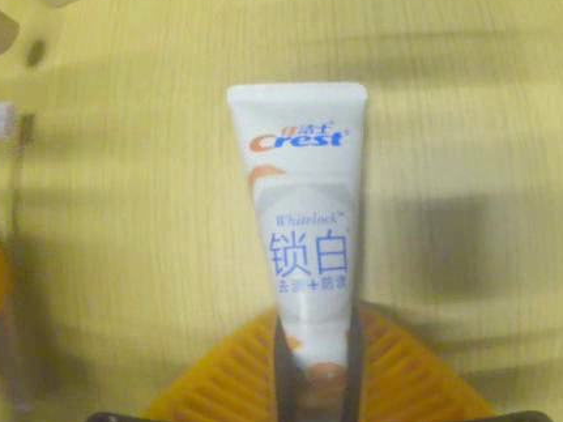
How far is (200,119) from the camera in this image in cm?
17.9

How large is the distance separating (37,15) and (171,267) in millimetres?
199

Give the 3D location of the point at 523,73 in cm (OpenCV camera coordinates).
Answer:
(9.8, -6.2, 14.7)

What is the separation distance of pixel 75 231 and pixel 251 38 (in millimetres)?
133

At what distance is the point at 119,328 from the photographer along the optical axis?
185 millimetres

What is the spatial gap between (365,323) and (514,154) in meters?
0.091

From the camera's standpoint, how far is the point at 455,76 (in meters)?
0.154

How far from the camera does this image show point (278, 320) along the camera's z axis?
146 mm

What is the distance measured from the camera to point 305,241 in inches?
5.63

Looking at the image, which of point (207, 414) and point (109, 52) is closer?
point (207, 414)

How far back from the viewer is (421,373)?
107 mm

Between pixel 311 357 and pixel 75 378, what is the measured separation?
0.458 feet

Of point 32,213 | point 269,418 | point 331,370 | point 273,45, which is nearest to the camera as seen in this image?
point 269,418

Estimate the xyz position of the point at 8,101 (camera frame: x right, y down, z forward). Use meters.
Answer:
(-0.165, -0.070, 0.212)

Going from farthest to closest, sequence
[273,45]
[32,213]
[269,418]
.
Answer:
[32,213]
[273,45]
[269,418]

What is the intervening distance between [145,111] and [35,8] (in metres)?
0.137

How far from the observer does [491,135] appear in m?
0.150

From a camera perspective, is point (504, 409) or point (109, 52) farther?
point (109, 52)

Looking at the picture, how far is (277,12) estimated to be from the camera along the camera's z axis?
174 millimetres

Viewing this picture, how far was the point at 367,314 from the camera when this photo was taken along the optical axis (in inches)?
5.65

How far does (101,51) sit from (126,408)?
206 mm

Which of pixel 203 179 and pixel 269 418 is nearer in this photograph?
pixel 269 418

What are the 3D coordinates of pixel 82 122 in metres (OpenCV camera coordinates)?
(-0.100, -0.049, 0.195)
